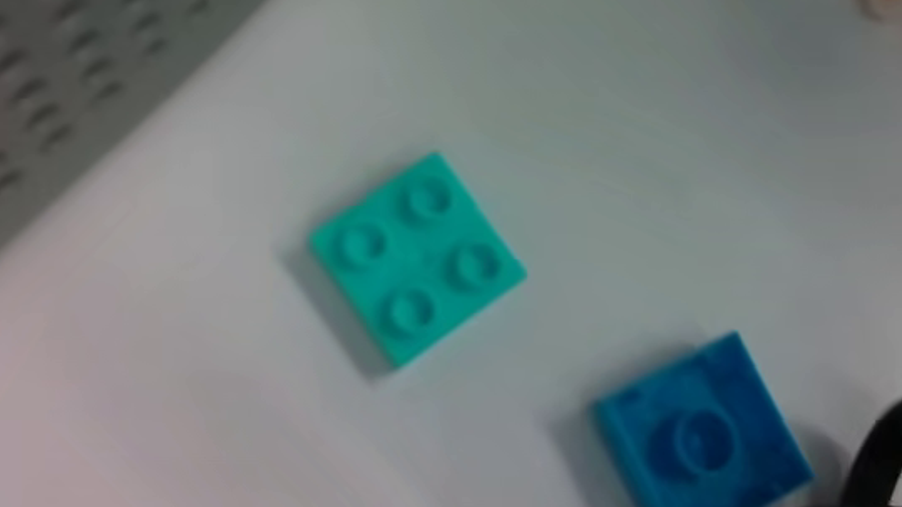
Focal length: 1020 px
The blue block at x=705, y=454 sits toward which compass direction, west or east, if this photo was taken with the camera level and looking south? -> west
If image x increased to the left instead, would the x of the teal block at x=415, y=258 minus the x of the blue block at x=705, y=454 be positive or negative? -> positive
